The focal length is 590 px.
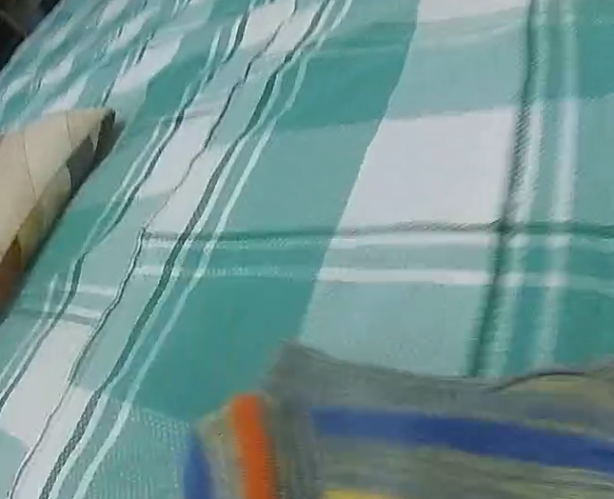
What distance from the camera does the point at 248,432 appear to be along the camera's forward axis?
205 mm

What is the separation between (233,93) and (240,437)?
27.2 centimetres

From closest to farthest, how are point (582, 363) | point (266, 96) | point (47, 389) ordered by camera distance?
1. point (582, 363)
2. point (47, 389)
3. point (266, 96)

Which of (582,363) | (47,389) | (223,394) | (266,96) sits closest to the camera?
(582,363)

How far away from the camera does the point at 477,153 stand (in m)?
0.249

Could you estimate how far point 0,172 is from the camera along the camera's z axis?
42.4cm

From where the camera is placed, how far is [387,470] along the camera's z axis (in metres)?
0.182

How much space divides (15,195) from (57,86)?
1.254 ft

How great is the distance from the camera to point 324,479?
18.7 cm

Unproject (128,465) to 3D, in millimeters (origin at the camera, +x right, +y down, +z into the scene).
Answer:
(-74, 90, 224)

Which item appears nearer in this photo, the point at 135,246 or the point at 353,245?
the point at 353,245

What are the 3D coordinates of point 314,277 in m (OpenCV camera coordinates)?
(0.003, 0.012, 0.247)

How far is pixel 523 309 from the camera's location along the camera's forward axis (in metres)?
0.189

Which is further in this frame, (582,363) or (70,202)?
(70,202)

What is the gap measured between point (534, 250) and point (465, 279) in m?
0.028

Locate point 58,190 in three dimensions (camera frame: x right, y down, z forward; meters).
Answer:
(-0.195, -0.052, 0.439)

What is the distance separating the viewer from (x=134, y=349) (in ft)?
0.894

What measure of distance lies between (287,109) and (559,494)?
0.266 meters

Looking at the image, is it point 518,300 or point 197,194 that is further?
point 197,194

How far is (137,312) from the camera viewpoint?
291 mm

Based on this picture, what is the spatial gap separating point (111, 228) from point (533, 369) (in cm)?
28.1

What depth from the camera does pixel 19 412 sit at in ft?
0.934

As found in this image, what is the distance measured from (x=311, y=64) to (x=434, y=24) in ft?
0.285
